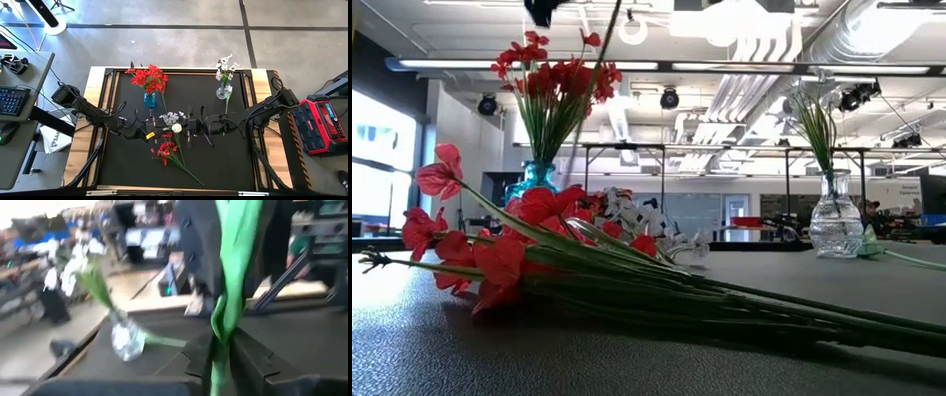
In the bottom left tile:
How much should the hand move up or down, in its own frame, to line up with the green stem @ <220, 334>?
Up 0.4 inches.
